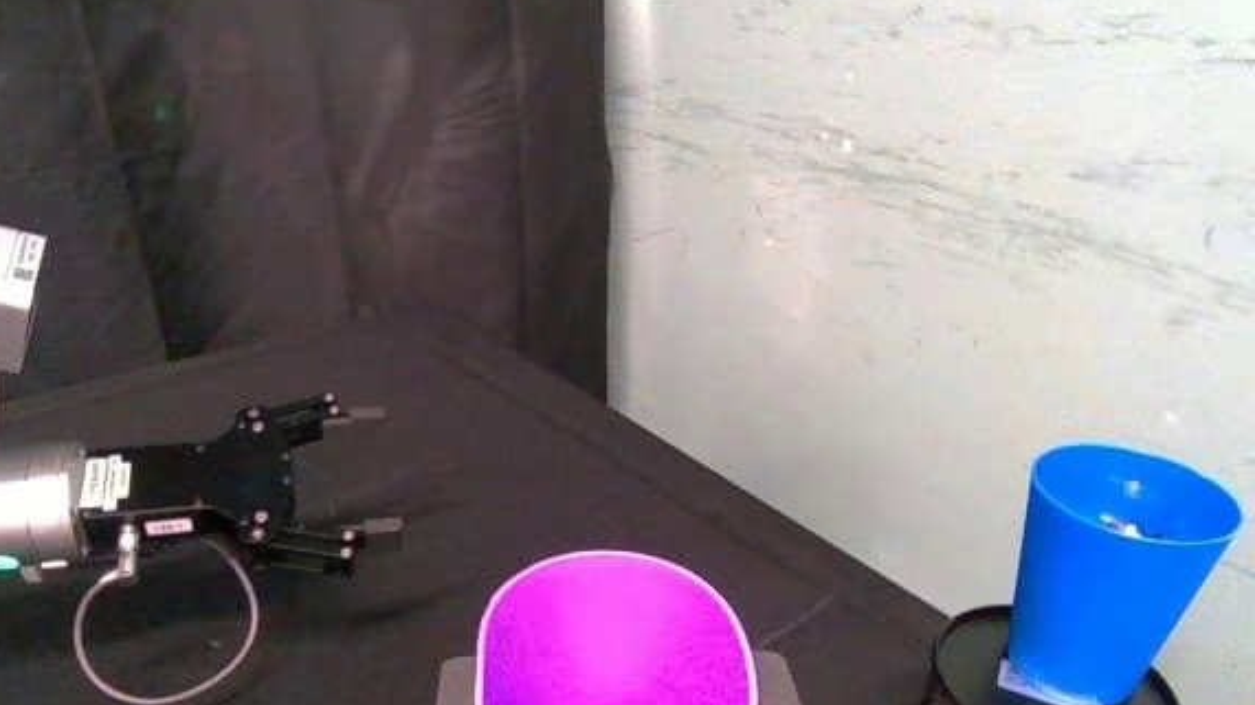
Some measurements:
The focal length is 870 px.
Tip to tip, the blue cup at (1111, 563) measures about 3.8 inches.
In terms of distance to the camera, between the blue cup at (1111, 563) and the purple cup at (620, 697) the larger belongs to the blue cup.
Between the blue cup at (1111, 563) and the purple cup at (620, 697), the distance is 7.8 inches.
